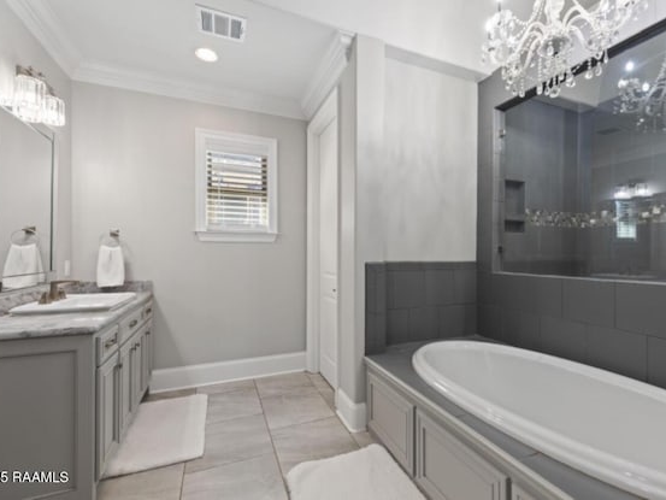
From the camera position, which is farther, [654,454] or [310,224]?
[310,224]

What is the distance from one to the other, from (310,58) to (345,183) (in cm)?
103

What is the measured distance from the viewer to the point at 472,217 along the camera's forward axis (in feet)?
8.21

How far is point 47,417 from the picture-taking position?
1.37 meters

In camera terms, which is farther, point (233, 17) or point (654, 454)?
point (233, 17)

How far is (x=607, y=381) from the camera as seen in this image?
1471mm

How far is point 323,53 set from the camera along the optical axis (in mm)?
2271

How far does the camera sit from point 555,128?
232cm

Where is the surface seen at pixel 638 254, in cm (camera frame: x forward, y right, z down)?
(174, 186, 3)

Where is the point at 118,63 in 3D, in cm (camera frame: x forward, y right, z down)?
(249, -166, -146)

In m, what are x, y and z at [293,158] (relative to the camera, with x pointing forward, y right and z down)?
(3.04, -0.38, -0.90)

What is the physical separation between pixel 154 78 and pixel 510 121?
9.62 feet

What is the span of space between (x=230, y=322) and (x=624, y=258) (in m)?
3.01

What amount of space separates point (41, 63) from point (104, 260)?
1.35 m

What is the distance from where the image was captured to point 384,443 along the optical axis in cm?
181

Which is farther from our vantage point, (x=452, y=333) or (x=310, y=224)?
(x=310, y=224)

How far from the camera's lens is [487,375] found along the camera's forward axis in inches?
77.5

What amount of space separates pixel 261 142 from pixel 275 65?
2.29 feet

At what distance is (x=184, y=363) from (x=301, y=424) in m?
1.25

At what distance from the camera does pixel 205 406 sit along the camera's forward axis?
2.38 m

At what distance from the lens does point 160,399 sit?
2.51m

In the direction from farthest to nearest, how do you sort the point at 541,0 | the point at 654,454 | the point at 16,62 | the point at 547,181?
the point at 547,181 → the point at 16,62 → the point at 541,0 → the point at 654,454

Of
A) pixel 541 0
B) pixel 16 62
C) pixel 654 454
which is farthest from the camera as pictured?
pixel 16 62
